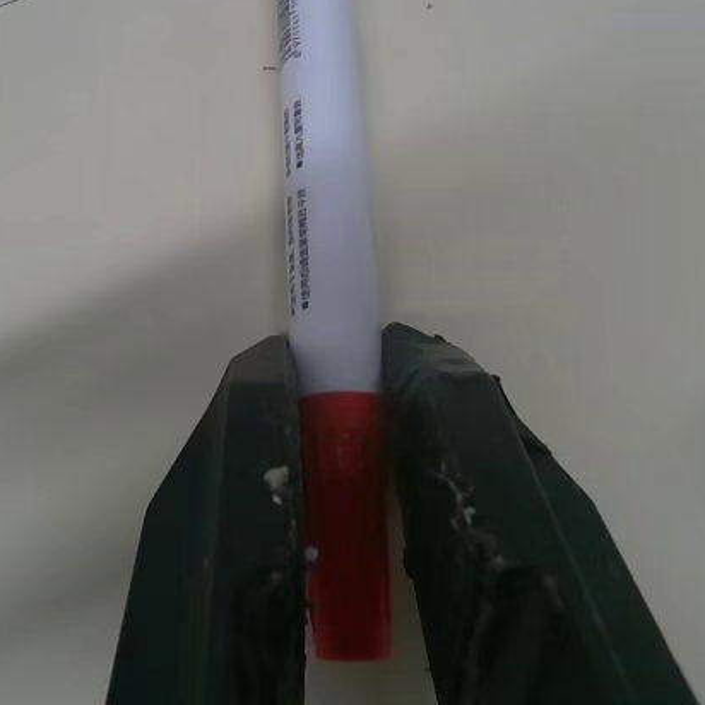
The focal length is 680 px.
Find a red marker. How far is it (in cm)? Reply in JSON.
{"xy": [325, 225], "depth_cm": 10.3}
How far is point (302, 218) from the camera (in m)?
0.105
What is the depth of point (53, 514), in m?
0.099
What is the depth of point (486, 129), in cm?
12.2
